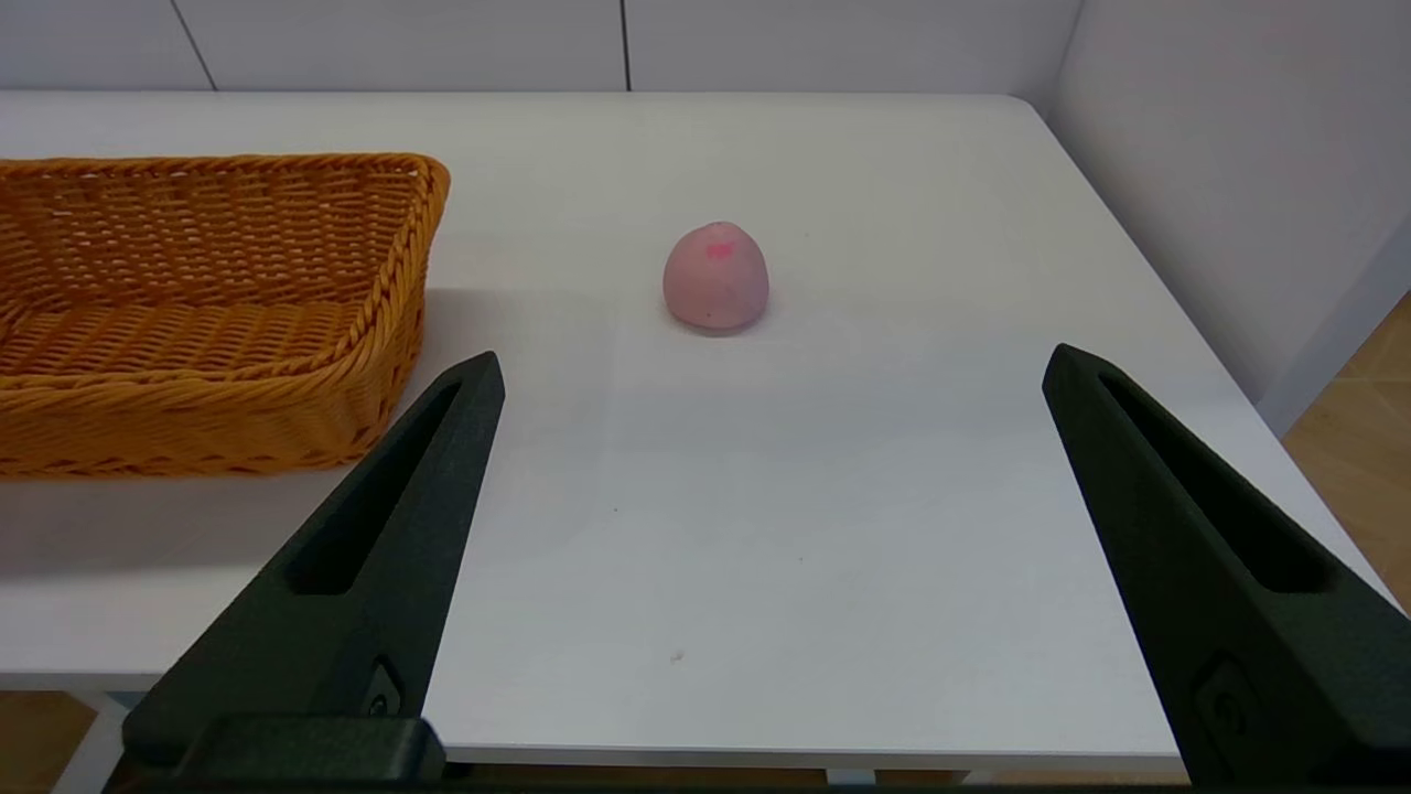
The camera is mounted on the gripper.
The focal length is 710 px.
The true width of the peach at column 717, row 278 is 5.8 centimeters.
